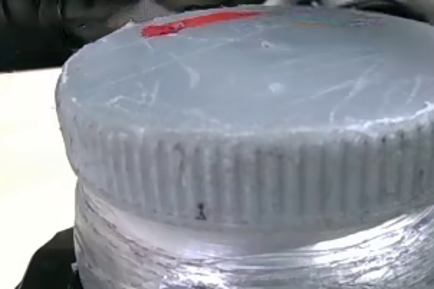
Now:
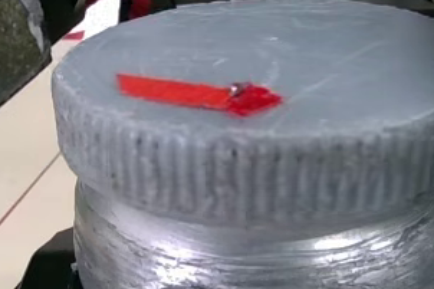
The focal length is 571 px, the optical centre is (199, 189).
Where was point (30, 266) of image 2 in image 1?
on the gripper
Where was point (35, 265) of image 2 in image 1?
on the gripper
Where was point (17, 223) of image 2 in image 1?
out of view
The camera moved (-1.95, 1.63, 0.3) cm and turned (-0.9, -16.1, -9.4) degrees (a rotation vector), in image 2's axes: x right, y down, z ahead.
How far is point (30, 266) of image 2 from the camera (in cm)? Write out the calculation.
Match in image 1: it moves with the camera, so can't triangulate
Depth ≈ 7.4 cm
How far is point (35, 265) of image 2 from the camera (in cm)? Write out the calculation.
Match in image 1: it moves with the camera, so can't triangulate
Depth ≈ 7.4 cm
